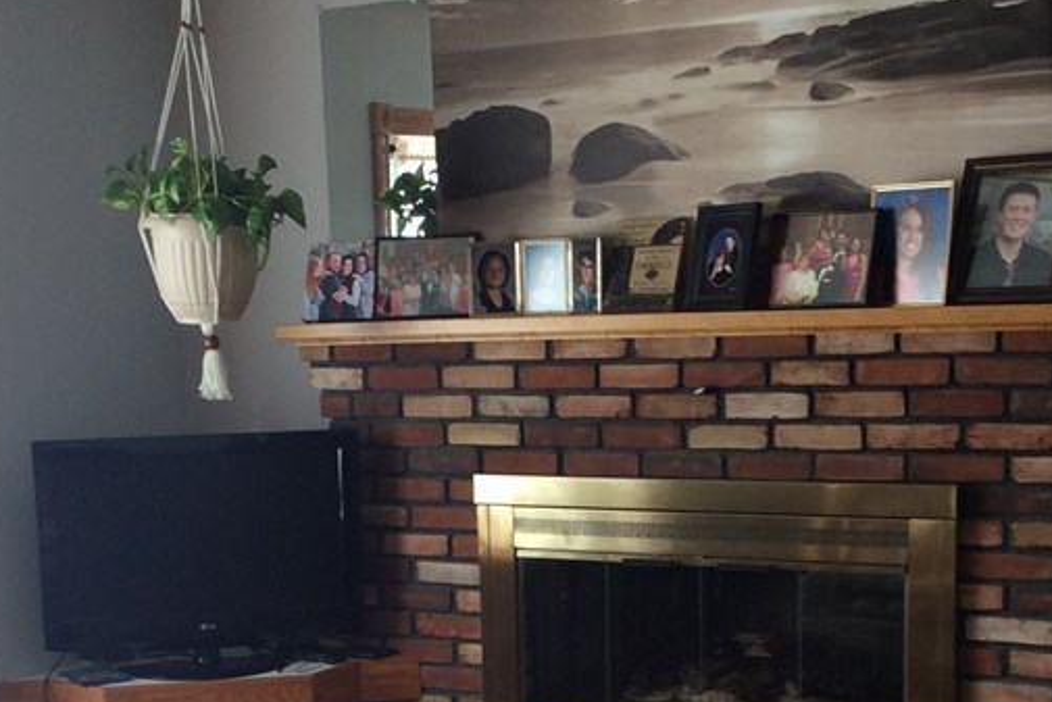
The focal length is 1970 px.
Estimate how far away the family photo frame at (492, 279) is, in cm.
473.2
